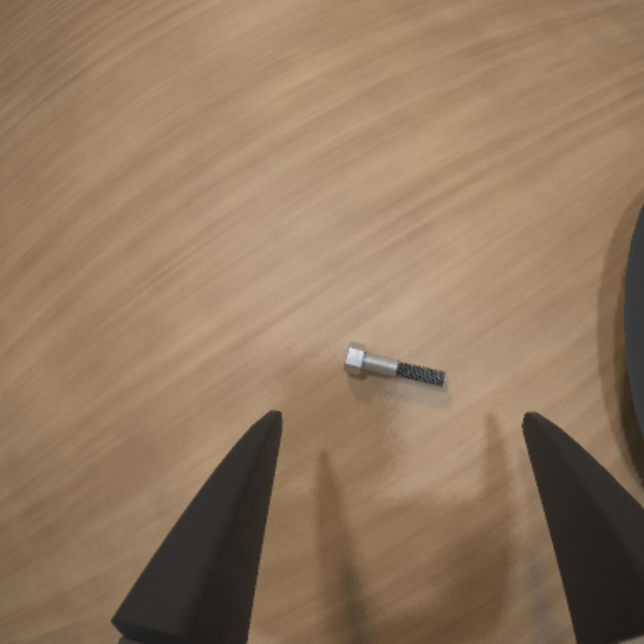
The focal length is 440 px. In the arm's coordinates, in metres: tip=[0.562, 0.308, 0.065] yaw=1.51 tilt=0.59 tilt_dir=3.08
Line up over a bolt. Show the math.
Bolt: at (389, 366)
Where the gripper would land: (396, 413)
Error right in the picture ~ -0.003 m
Error up in the picture ~ 0.017 m
Picture right, in the arm's axes = (cos(yaw), sin(yaw)) = (cos(1.51), sin(1.51)) = (0.061, 0.998)
Picture up, in the arm's axes = (-sin(yaw), cos(yaw)) = (-0.998, 0.061)
Move = error right * picture right + error up * picture up = -0.003 * (0.061, 0.998) + 0.017 * (-0.998, 0.061) = (-0.017, -0.002) m
New position = tip + move = (0.562, 0.308) + (-0.017, -0.002) = (0.545, 0.306) m
Length of the move = sqrt((-0.017)**2 + (-0.002)**2) = 0.017 m
Lined up before moving (within 0.02 m)? 0.017 < 0.02, so yes
